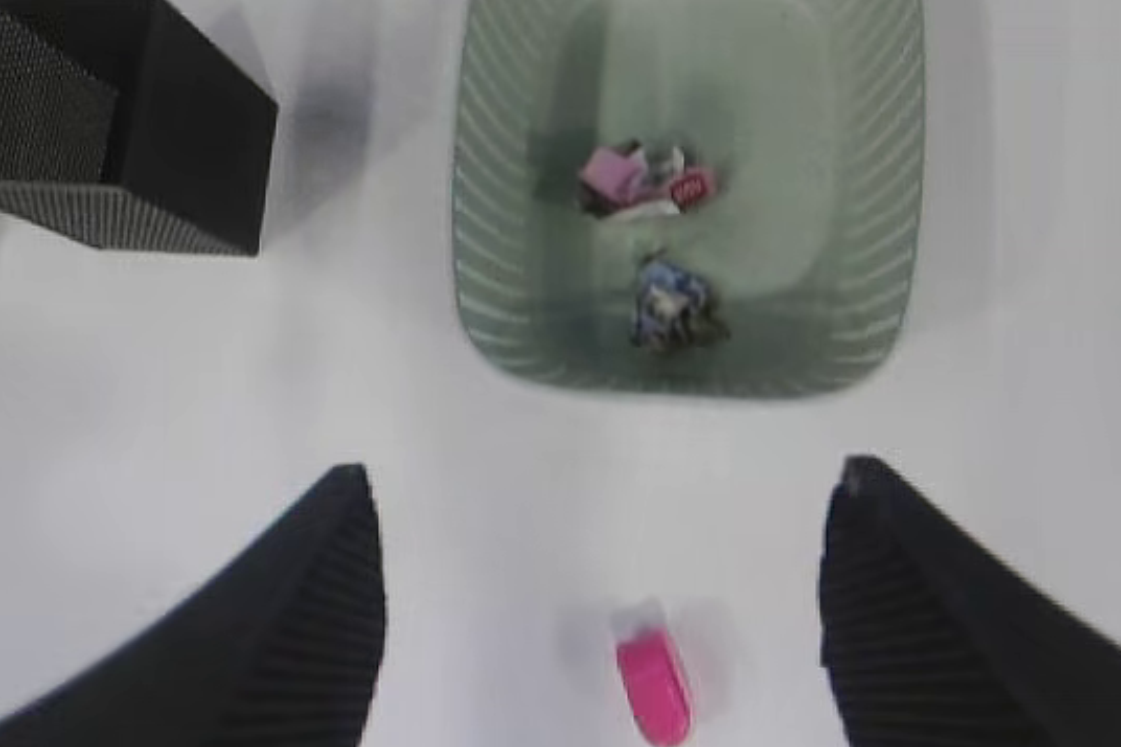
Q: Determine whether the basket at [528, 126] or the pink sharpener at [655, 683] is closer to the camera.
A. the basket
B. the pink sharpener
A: B
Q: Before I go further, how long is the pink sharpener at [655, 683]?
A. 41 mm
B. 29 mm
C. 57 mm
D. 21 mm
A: A
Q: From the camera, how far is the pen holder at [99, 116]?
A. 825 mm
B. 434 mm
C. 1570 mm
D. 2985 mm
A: B
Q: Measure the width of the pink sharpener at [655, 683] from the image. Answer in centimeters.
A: 2.0 cm
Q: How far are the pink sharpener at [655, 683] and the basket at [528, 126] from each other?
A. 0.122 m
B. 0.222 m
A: B
